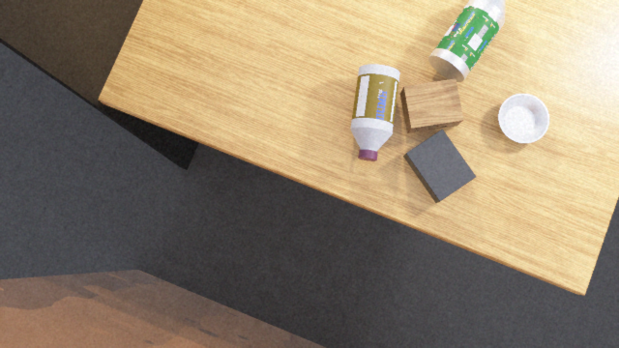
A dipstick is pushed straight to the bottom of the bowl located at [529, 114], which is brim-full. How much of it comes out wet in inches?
Approximately 0.7 inches
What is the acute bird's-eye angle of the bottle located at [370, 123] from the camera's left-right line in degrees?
Approximately 82°
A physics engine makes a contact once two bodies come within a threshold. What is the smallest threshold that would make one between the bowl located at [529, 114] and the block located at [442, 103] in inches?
Approximately 2.4 inches
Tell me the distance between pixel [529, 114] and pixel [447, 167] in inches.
Approximately 6.8 inches
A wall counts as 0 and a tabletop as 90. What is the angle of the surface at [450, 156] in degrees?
Approximately 90°
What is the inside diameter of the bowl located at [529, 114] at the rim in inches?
Approximately 3.0 inches
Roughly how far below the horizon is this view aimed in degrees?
Approximately 83°
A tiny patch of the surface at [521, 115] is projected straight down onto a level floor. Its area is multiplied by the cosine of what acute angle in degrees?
Approximately 0°
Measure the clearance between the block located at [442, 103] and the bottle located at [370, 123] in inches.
Approximately 0.3 inches
